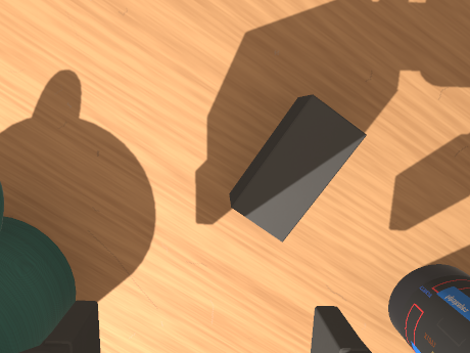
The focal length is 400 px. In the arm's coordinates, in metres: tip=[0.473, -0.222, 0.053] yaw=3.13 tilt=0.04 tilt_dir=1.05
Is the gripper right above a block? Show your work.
Block: pixel (294, 166)
Where the gripper would land: (208, 264)
Gap right in the picture ≈ 0.034 m
Gap up in the picture ≈ 0.056 m
Picture right, in the arm's axes = (cos(yaw), sin(yaw)) = (cos(3.13), sin(3.13)) = (-1.000, 0.012)
Picture up, in the arm's axes = (-sin(yaw), cos(yaw)) = (-0.012, -1.000)
Move = gap right × picture right + gap up × picture up = 0.034 × (-1.000, 0.012) + 0.056 × (-0.012, -1.000) = (-0.035, -0.056) m
Target = tip + move = (0.473, -0.222) + (-0.035, -0.056) = (0.438, -0.278) m
Length of the move = √((-0.035)² + (-0.056)²) = 0.066 m
Lined up (within 0.02 m)? 0.066 ≥ 0.02, so no
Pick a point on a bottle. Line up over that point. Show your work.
Bottle: pixel (464, 331)
Where the gripper would land: (208, 264)
Gap right in the picture ≈ 0.101 m
Gap up in the picture ≈ -0.004 m
Picture right, in the arm's axes = (cos(yaw), sin(yaw)) = (cos(3.13), sin(3.13)) = (-1.000, 0.012)
Picture up, in the arm's axes = (-sin(yaw), cos(yaw)) = (-0.012, -1.000)
Move = gap right × picture right + gap up × picture up = 0.101 × (-1.000, 0.012) + (-0.004) × (-0.012, -1.000) = (-0.101, 0.005) m
Target = tip + move = (0.473, -0.222) + (-0.101, 0.005) = (0.372, -0.217) m
Length of the move = √((-0.101)² + 0.005²) = 0.101 m
Lined up already (within 0.02 m)? 0.101 ≥ 0.02, so no
